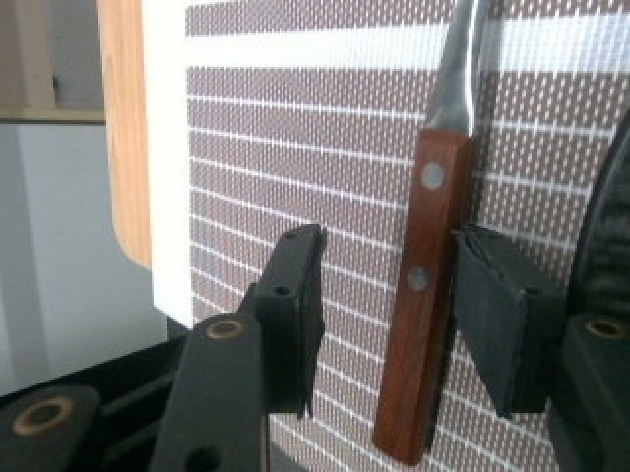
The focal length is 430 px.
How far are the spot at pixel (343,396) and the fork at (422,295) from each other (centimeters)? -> 7 cm
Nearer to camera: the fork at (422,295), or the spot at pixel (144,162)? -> the fork at (422,295)
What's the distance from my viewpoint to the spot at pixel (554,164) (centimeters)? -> 9 cm
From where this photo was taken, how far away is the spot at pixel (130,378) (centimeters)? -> 107 cm
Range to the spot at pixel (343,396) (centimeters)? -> 15 cm
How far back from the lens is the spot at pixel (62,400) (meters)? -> 0.06 m
